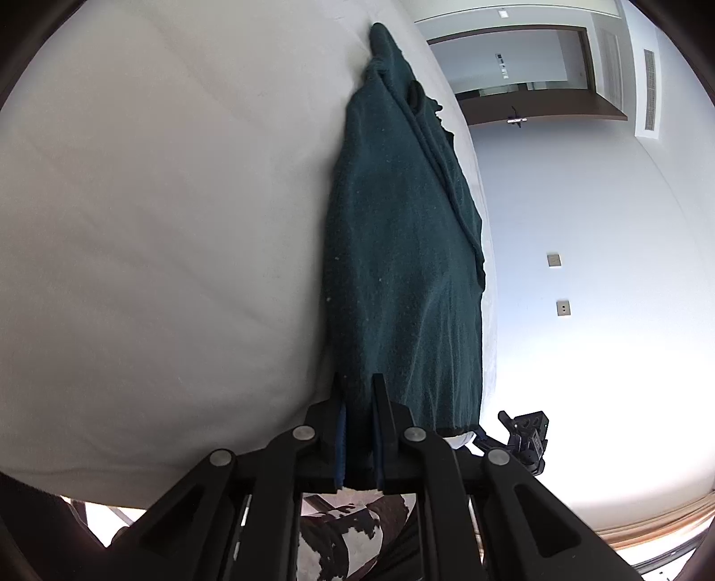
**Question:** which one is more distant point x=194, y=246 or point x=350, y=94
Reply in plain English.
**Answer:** I'd go with point x=350, y=94.

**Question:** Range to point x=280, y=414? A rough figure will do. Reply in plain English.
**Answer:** It's 104 millimeters away.

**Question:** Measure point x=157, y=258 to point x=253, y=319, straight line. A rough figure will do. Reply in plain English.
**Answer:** Close to 43 millimeters.

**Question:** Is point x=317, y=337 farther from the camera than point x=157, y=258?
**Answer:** Yes.

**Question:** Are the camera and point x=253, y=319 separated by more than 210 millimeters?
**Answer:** No.

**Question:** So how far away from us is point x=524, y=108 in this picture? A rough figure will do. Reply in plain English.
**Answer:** The camera is 1533 millimeters from point x=524, y=108.

